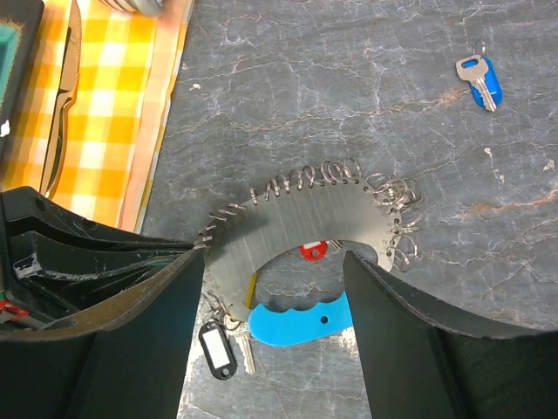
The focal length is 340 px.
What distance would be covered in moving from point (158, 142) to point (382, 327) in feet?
0.919

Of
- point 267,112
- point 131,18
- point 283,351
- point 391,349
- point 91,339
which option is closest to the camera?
point 91,339

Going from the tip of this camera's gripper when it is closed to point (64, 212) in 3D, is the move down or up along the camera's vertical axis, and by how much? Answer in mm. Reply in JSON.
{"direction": "up", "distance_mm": 19}

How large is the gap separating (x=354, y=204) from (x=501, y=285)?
0.130m

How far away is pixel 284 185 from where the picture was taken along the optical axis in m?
0.299

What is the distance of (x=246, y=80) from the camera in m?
0.320

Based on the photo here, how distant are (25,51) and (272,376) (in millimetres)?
385

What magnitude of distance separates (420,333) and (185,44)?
1.132ft

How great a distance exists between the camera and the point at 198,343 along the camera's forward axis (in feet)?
0.941

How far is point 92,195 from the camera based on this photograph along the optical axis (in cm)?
31.6

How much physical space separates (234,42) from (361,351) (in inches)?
11.97

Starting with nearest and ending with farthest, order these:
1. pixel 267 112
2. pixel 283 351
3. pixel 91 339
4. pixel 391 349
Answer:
pixel 91 339 < pixel 391 349 < pixel 283 351 < pixel 267 112

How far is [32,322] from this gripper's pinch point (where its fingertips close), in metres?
0.121

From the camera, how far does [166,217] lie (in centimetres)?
30.9

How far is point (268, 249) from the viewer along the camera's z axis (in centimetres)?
29.2

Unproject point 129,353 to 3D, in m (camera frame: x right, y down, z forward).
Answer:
(-0.033, 0.032, 0.076)

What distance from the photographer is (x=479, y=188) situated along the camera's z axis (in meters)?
0.278

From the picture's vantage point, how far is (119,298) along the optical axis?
3.68 inches

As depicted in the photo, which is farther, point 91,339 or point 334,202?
point 334,202

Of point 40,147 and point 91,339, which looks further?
point 40,147

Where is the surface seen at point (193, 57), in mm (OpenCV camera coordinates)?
(-82, -149, 331)

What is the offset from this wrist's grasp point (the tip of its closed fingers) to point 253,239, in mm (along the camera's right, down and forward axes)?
(-19, 5, 146)

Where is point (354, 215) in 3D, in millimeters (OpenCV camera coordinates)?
(65, 4, 288)

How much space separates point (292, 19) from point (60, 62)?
23.8 cm

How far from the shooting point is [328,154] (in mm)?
299

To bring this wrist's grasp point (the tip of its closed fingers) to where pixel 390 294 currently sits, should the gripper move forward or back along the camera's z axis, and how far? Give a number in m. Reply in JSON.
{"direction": "back", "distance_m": 0.055}
